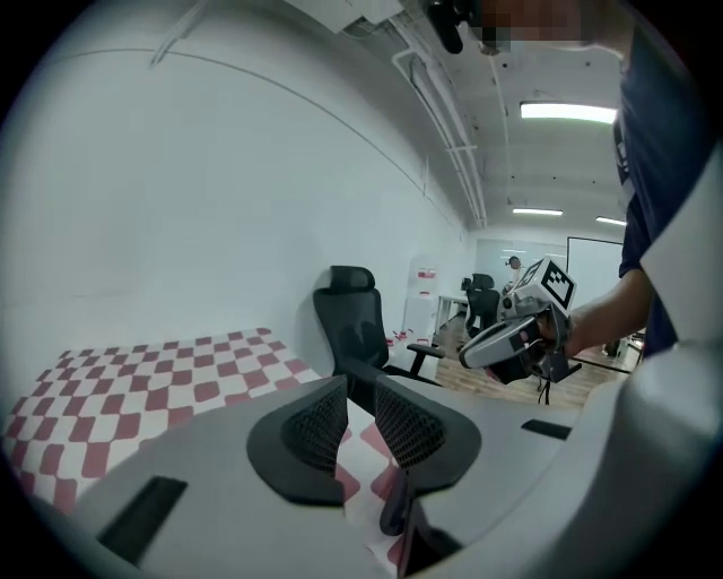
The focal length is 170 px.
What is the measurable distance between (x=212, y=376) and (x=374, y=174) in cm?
141.1

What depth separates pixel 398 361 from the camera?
1.215 meters

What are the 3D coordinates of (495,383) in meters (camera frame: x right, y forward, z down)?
(1.518, 1.460, 1.069)

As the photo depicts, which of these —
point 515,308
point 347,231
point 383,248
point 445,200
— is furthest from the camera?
point 445,200

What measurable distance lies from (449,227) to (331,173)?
240.8 cm

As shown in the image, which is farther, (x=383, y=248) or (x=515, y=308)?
(x=383, y=248)

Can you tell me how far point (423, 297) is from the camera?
1.634 meters

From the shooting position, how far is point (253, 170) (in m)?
0.567

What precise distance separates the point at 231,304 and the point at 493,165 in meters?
4.359

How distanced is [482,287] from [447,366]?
3.434 feet

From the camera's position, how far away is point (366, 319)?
3.429ft

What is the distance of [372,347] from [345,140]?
1313mm

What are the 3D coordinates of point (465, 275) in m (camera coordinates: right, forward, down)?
(2.922, 4.234, -0.366)

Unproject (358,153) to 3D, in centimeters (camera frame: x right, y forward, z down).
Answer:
(-0.7, 96.3, -90.7)

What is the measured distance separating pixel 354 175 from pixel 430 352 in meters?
1.191

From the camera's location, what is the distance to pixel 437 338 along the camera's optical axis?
2703 mm

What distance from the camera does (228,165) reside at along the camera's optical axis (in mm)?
486

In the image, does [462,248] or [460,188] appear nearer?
[460,188]

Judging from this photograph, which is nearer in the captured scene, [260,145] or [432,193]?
[260,145]

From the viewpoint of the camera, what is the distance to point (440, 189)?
82.14 inches

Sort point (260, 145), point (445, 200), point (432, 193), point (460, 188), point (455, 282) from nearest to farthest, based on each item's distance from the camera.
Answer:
1. point (260, 145)
2. point (432, 193)
3. point (445, 200)
4. point (460, 188)
5. point (455, 282)

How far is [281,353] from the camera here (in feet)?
1.842

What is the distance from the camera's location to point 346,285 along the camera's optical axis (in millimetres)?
983
